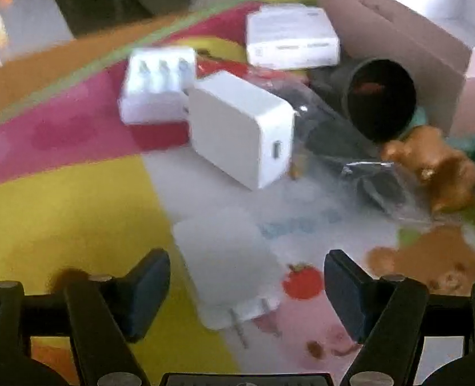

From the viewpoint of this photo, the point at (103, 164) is 9.0 inches away.
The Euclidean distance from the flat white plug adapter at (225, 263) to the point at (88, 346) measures 4.5 inches.
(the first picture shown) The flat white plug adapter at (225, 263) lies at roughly 7.3 inches from the camera.
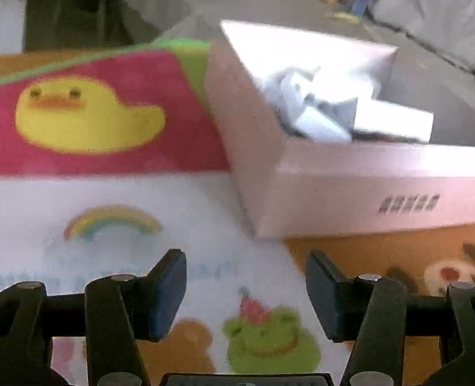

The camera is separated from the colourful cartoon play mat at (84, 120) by 12.2 inches.
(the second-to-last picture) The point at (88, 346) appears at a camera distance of 2.9 inches.
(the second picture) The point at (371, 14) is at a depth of 47.2 inches.
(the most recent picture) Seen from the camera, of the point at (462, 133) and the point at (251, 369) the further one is the point at (462, 133).
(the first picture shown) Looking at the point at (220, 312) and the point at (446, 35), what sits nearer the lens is the point at (220, 312).
